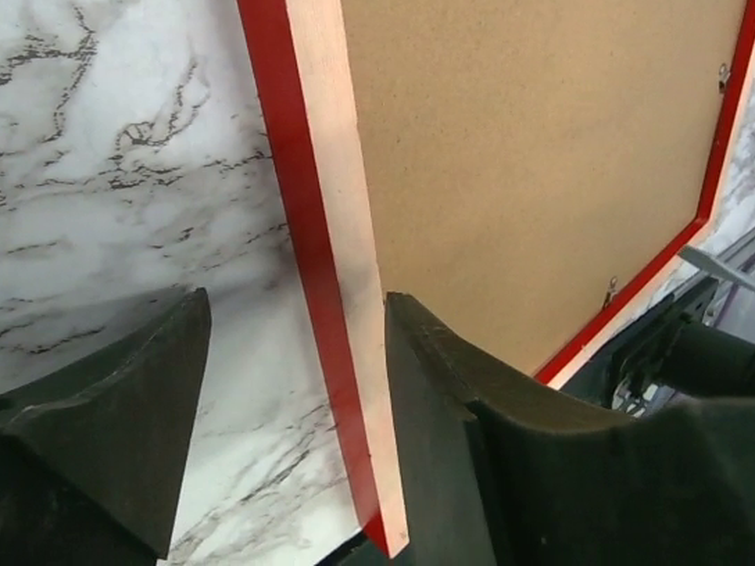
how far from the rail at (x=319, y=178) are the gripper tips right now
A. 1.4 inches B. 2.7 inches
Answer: A. 1.4 inches
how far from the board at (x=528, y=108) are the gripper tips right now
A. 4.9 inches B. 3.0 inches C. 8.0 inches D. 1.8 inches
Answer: A. 4.9 inches
